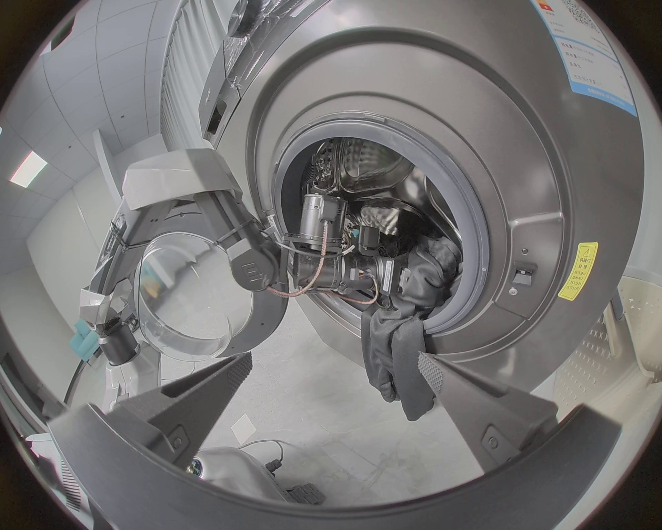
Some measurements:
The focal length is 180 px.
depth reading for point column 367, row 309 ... 328 mm
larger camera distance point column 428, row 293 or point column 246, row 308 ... point column 246, row 308
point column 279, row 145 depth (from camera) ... 207 mm
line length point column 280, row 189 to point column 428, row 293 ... 261 mm
